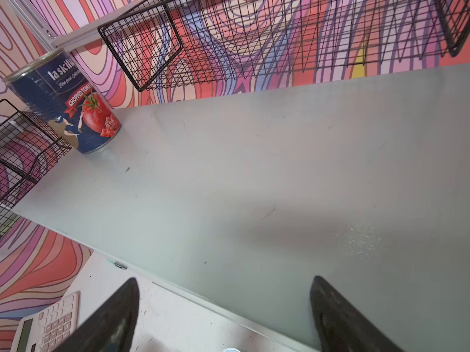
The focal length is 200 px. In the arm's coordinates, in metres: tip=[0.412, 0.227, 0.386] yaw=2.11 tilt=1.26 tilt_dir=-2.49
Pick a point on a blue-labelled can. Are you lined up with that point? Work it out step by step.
Blue-labelled can: pixel (49, 83)
Spot straight below the gripper: (232, 300)
Gap right in the image ≈ -0.179 m
Gap up in the image ≈ 0.199 m
Image right, in the arm's axes = (cos(yaw), sin(yaw)) = (cos(2.11), sin(2.11)) = (-0.513, 0.858)
Image up, in the arm's axes = (-sin(yaw), cos(yaw)) = (-0.858, -0.513)
Move = gap right × image right + gap up × image up = -0.179 × (-0.513, 0.858) + 0.199 × (-0.858, -0.513) = (-0.079, -0.256) m
New position = tip + move = (0.412, 0.227) + (-0.079, -0.256) = (0.333, -0.029) m
Length of the move = √((-0.079)² + (-0.256)²) = 0.268 m
Lined up (within 0.02 m)? 0.268 ≥ 0.02, so no
